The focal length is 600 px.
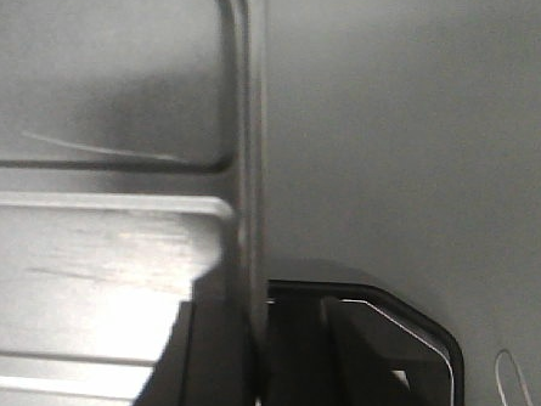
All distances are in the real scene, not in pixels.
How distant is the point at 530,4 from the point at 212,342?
3.218 feet

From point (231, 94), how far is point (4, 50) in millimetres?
52

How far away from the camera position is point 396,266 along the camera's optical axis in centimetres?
103.8

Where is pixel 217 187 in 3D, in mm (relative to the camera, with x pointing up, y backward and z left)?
(3, -129, 12)

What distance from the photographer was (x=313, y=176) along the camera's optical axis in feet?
3.388

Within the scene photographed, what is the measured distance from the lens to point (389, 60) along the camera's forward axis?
961 mm

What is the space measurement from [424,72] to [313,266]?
14.73 inches

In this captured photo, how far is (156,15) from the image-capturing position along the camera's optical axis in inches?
4.87

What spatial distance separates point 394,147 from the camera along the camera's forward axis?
99.8 centimetres

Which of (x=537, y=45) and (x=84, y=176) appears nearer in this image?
(x=84, y=176)

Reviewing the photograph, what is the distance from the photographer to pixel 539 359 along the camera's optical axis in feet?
3.392

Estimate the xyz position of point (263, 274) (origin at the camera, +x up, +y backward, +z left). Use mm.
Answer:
(-14, -121, 1)

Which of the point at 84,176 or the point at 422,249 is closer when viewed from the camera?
the point at 84,176

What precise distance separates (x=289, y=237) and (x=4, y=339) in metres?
0.924

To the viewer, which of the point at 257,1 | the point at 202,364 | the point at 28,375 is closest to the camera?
the point at 202,364

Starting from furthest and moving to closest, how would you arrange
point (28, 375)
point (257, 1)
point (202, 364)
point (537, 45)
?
point (537, 45) → point (28, 375) → point (257, 1) → point (202, 364)

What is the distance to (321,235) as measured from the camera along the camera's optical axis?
1049 millimetres

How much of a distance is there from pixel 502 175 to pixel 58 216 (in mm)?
955

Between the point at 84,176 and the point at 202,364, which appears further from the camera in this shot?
the point at 84,176

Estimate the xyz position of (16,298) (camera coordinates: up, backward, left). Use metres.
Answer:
(-0.022, -0.138, 0.058)

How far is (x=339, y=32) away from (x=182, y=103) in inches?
34.76

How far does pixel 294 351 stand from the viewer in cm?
9.8

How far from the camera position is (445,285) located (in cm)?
103.0
